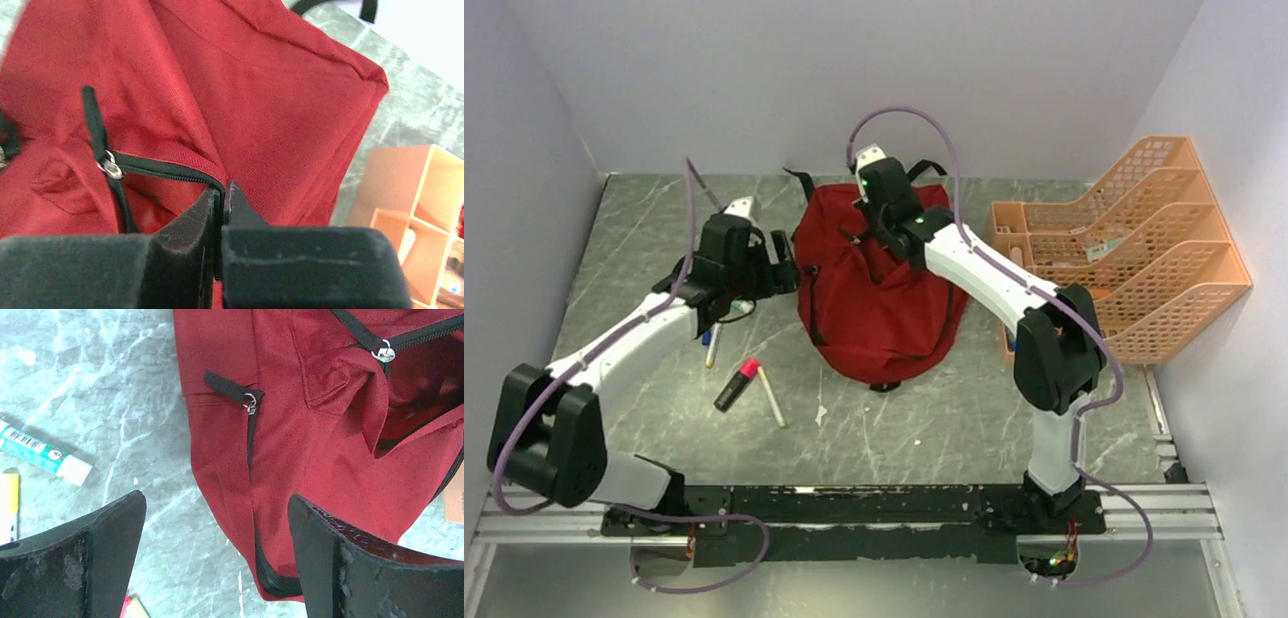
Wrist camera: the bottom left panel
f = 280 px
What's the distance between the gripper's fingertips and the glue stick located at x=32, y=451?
roughly 6.4 inches

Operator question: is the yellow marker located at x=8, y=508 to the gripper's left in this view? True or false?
true

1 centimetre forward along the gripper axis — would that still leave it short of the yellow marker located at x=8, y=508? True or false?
true

